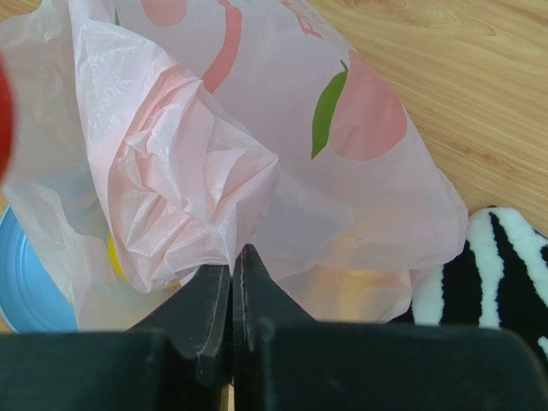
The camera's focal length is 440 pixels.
Input: does the surface at (142, 242) exceed 20 cm in distance from the camera
Return a boolean.
Output: false
Input: does the surface at (69, 152) exceed 60 cm in distance from the camera
Return a boolean.
Output: false
Input: does the surface at (83, 291) exceed 60 cm in distance from the camera
Return a boolean.
Output: false
Input: does the surface at (319, 108) exceed 8.5 cm in distance from the camera
Return a boolean.
Output: true
Input: does the surface at (46, 209) exceed 50 cm in distance from the camera
Return a boolean.
Output: false
Input: does the surface at (42, 100) exceed 10 cm in distance from the camera
Return a boolean.
Output: true
Input: Tell me if the surface at (371, 145) is nearer to the camera than 50 cm. Return a boolean.
Output: true
